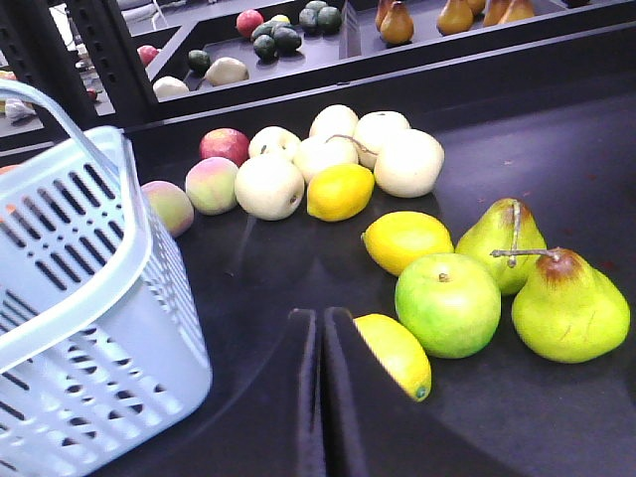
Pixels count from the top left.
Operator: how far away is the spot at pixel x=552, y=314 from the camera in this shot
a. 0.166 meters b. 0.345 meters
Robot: b. 0.345 meters
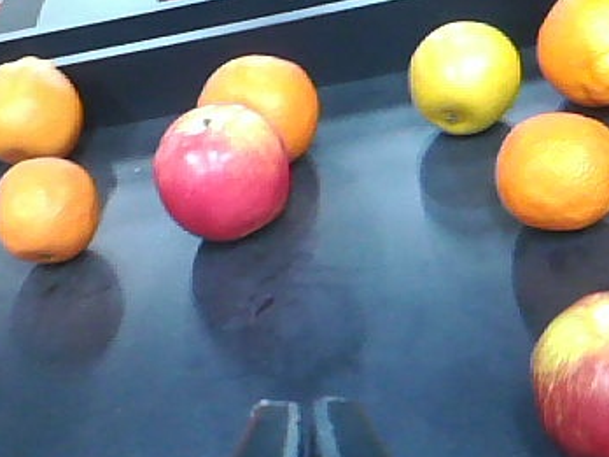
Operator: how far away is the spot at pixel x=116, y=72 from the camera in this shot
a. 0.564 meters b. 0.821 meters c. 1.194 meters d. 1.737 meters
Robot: b. 0.821 meters
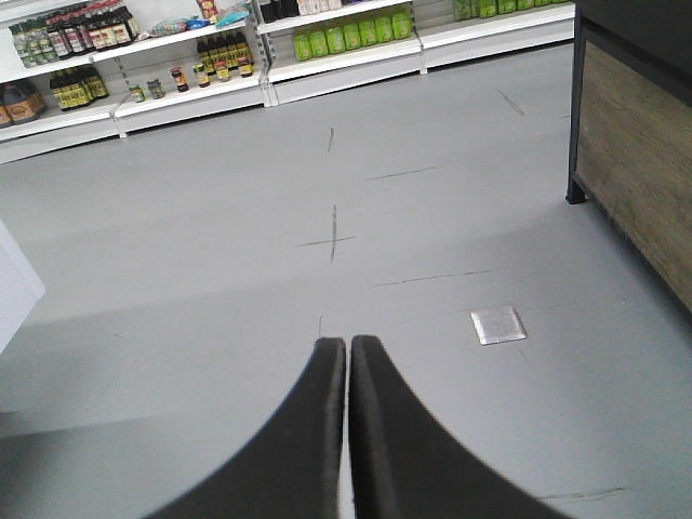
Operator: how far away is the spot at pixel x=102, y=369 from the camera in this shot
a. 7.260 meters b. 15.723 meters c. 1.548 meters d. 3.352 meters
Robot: c. 1.548 meters
